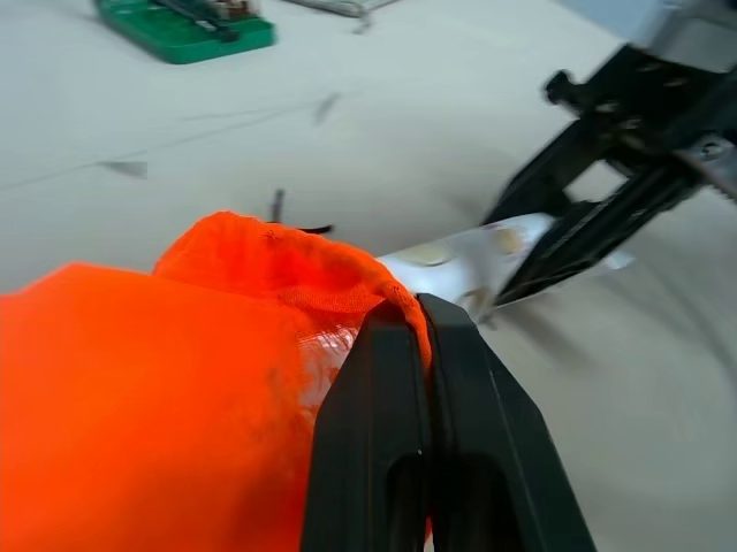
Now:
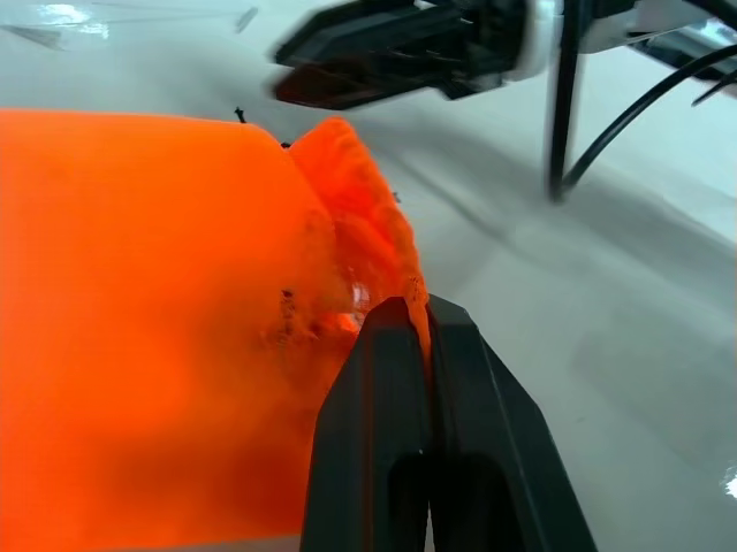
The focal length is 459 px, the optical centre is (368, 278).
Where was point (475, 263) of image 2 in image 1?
[590, 425]
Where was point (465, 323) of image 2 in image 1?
on the gripper
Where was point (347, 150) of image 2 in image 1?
moved
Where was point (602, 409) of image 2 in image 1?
out of view
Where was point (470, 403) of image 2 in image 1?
on the gripper
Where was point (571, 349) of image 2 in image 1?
out of view
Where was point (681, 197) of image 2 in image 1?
out of view
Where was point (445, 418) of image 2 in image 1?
on the gripper
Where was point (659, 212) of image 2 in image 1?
out of view
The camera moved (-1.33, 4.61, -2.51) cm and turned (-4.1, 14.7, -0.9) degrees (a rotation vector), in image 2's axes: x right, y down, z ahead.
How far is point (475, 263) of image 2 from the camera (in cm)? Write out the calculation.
In image 1: (590, 425)
Lens distortion: small
With the camera's turn undone = (590, 425) rotated by (4.1, -14.7, 0.9) degrees = (454, 381)
Disparity in y = 381 - 263 = 118 px
Pixels from centre = 381 - 278 = 103 px
Depth = (focal length · move down - pixels from centre · move ahead) / disparity = (459 · 4.61 - 103 · (-2.51)) / 118 = (2115.99 - (-258.53)) / 118 = 2374.52 / 118 = 20.1 cm
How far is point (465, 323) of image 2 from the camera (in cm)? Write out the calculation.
In image 1: it moves with the camera, so can't triangulate
Estimated depth ≈ 7.6 cm
